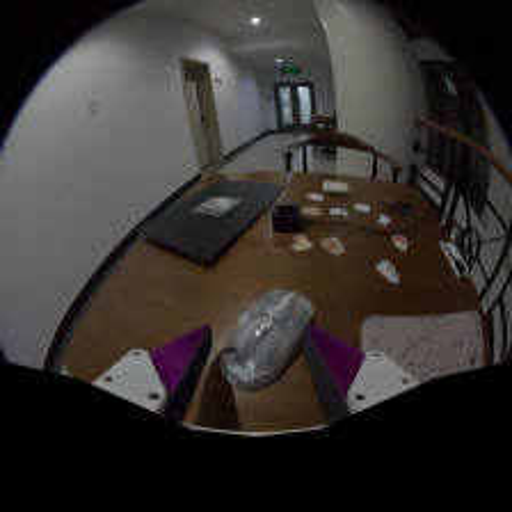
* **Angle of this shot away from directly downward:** 49°
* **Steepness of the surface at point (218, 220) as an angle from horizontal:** 3°
